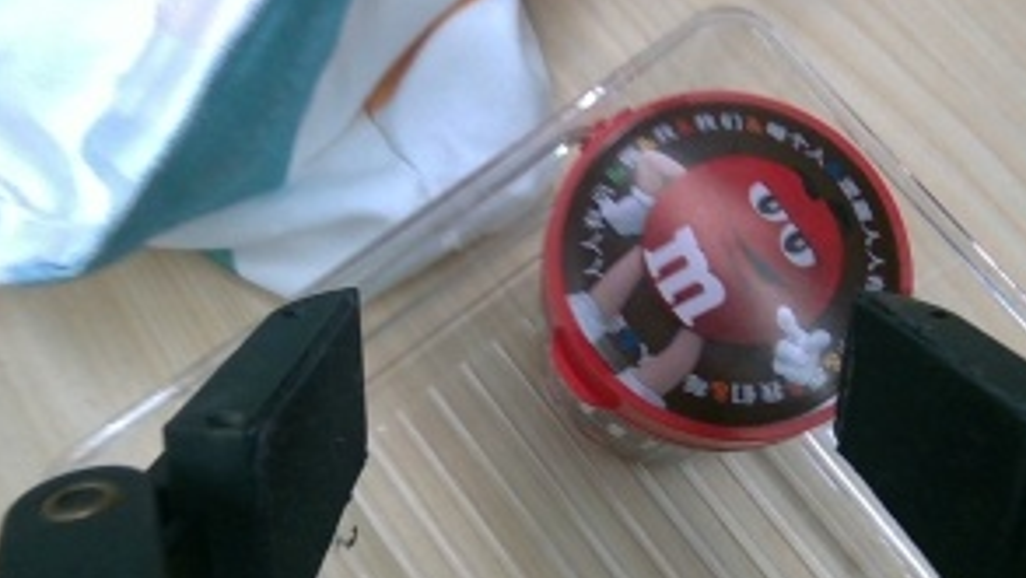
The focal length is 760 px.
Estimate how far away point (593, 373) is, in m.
0.126
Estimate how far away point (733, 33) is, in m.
0.239
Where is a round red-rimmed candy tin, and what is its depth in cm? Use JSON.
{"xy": [723, 232], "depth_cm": 13.1}
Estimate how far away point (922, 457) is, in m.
0.084
